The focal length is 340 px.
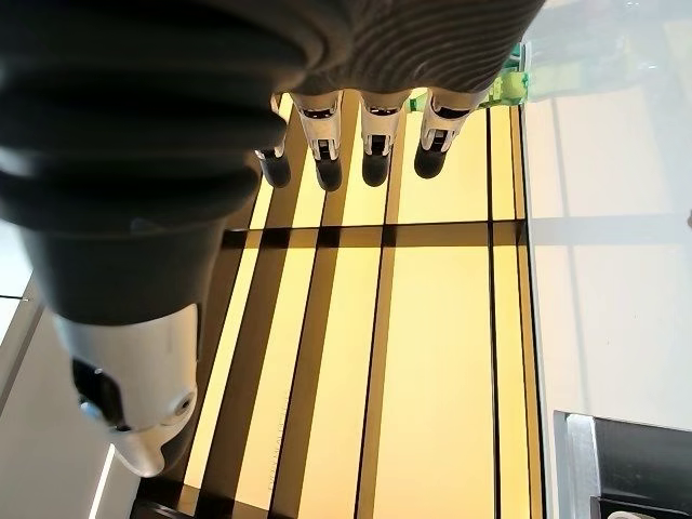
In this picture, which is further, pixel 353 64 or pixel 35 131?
pixel 353 64

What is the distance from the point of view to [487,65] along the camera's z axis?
76 millimetres

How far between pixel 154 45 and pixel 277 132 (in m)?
0.023

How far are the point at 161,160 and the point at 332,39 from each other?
0.127ft

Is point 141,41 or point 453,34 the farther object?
point 453,34

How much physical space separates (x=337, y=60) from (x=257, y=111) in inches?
0.90

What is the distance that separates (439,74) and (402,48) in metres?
0.013

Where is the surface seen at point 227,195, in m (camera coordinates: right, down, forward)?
(-0.018, -0.015, 0.060)

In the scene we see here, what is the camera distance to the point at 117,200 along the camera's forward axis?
47 mm

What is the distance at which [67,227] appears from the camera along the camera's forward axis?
0.050m

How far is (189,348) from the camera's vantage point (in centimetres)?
7.4

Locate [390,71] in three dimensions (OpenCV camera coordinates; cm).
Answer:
(1.4, -4.6, 7.7)

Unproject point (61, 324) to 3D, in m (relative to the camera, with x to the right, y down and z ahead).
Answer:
(-0.048, 0.008, 0.061)

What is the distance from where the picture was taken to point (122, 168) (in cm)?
4.7

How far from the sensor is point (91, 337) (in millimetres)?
61

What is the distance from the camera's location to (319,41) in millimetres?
61

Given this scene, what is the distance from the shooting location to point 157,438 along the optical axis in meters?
0.078

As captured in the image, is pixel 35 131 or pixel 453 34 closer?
pixel 35 131

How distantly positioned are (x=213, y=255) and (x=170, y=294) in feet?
0.037

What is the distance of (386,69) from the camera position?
0.249ft
